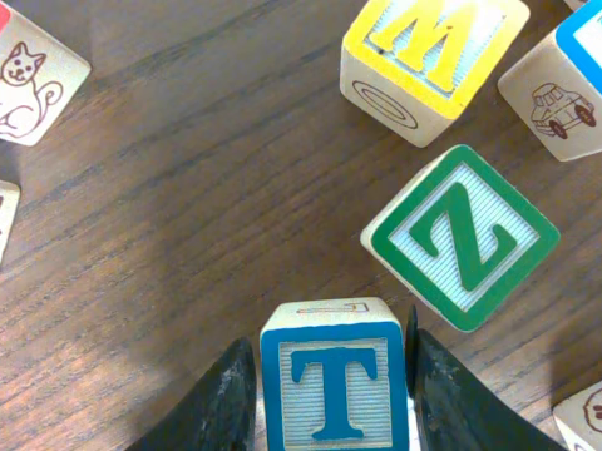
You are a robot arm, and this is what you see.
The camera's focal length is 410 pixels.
the depth at pixel (297, 305)? 10.5 cm
the depth at pixel (297, 406)? 8.0 cm
the depth at pixel (585, 315)? 11.0 cm
the depth at pixel (447, 377)? 6.9 cm
the depth at pixel (363, 390)? 7.9 cm
the depth at pixel (161, 82)? 12.1 cm
